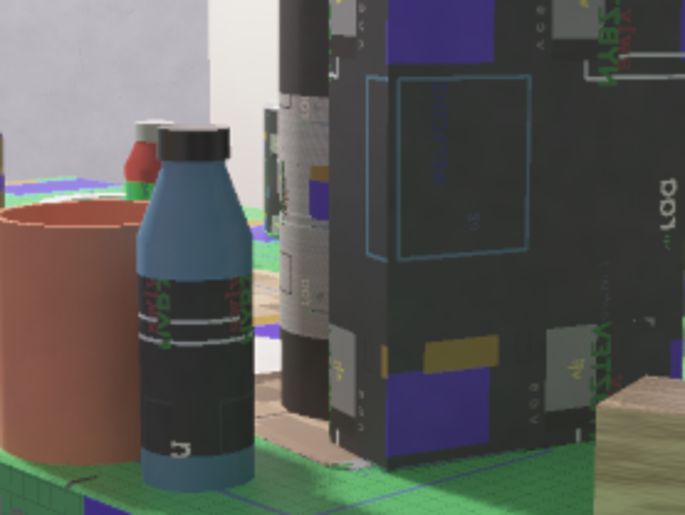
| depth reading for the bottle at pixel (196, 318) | 0.703 m |
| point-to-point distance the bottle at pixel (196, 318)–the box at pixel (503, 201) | 0.143 m |
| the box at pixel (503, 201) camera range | 0.742 m |
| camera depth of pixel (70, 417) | 0.754 m |
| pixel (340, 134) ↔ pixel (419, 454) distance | 0.144 m |
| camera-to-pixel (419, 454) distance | 0.742 m |
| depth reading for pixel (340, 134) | 0.754 m |
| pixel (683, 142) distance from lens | 0.780 m |
